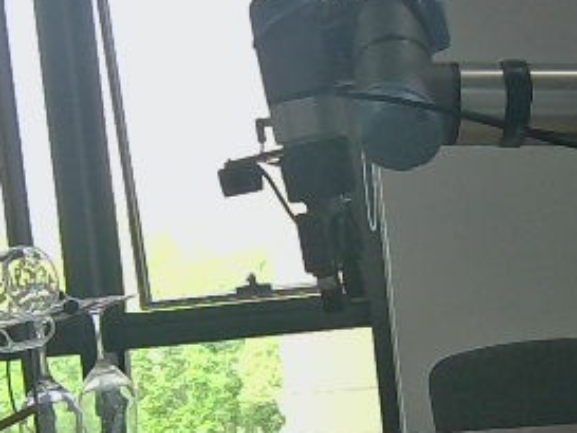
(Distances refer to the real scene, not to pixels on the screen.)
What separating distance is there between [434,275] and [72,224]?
1.166 meters

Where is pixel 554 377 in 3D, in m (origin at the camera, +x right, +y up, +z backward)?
(0.517, -0.312, -1.889)

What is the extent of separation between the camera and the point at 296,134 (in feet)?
2.794

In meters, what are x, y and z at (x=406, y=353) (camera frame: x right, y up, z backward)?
(0.303, -0.352, -2.499)

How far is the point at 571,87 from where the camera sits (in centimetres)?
77.8

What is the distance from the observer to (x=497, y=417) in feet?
6.175

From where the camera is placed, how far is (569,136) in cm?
78.8

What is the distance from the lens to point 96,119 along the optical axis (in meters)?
3.027

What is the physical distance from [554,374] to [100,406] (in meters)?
0.955

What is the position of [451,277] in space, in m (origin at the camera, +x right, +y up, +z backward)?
(0.411, -0.155, -2.473)

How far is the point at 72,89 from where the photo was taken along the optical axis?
3.009m

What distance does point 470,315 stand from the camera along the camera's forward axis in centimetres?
246.9

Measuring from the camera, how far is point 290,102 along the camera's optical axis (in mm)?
851

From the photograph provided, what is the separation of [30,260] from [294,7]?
1.174ft

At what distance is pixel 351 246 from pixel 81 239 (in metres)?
2.231

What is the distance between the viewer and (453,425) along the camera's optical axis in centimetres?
189.3
